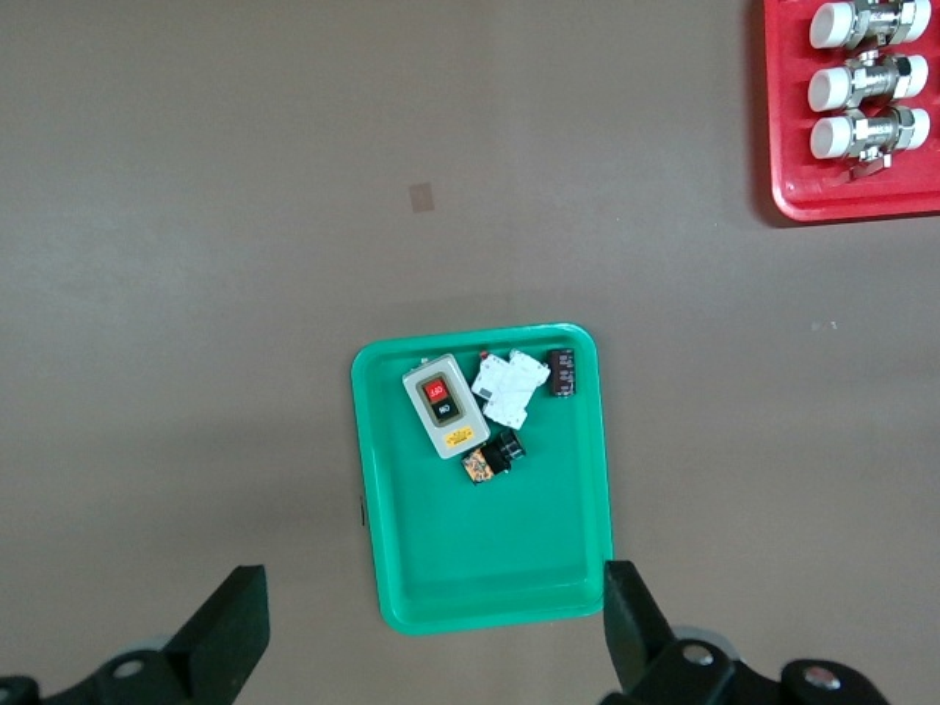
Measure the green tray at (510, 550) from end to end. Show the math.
Physical size ≈ 32.9 cm
Opposite edges: (470, 332), (502, 624)
Apparent size = √((502 − 470)² + (624 − 332)²) = 294 px
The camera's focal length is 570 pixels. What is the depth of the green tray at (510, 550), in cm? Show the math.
Depth = focal length × physical size / apparent size = 570 × 32.9 / 294 = 63.8 cm
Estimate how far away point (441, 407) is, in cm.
58.6
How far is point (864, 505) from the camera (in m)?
0.667
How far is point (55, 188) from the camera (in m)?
0.604
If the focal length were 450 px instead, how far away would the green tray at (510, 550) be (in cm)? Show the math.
Depth = focal length × physical size / apparent size = 450 × 32.9 / 294 = 50.4 cm
